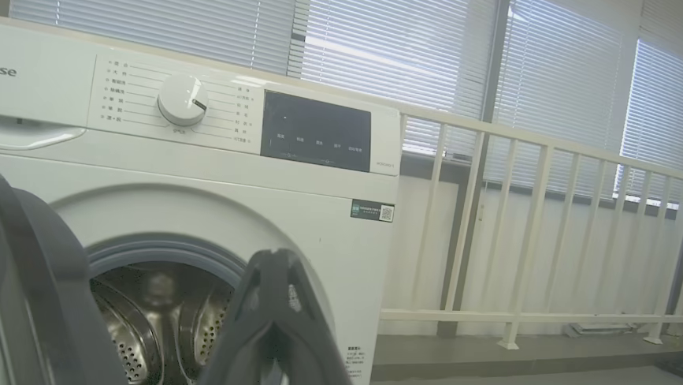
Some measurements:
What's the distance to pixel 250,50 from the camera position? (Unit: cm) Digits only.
128.2

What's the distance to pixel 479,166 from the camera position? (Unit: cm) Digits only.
162.2

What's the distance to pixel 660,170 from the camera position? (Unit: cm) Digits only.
206.5

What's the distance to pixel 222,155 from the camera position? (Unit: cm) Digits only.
43.1

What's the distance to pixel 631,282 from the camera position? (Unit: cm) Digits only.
217.2

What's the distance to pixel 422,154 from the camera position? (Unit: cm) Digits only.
154.0

